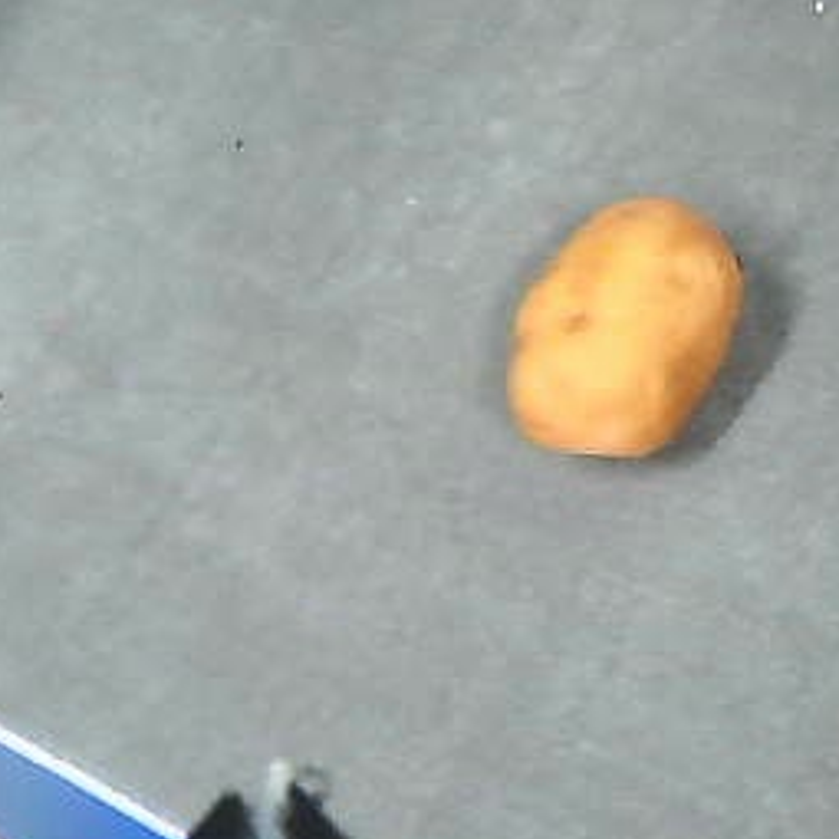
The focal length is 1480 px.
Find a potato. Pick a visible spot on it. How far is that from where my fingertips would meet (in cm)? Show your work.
Where the fingertips would meet: at (268, 826), depth ≈ 13.4 cm
Potato: at (626, 317), depth ≈ 44.0 cm
Ahead = object depth − fingertip depth = 44.0 − 13.4 = 30.6 cm
Right of the fingertips ≈ 10.6 cm
Down from the fingertips ≈ -9.2 cm
Total distance = √(ahead² + right² + down²) = √(30.6² + 10.6² + (-9.2)²) = 33.7 cm
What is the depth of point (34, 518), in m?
0.55
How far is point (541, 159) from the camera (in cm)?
54.8
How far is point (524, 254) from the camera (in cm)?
53.1
